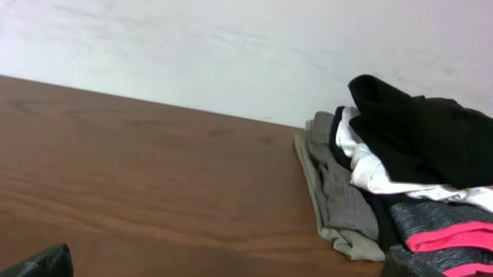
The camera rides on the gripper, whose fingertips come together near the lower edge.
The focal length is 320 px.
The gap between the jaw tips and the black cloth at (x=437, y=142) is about 34.8 cm.
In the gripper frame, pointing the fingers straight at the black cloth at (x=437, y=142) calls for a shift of 23.3 cm to the right and 5.8 cm down.
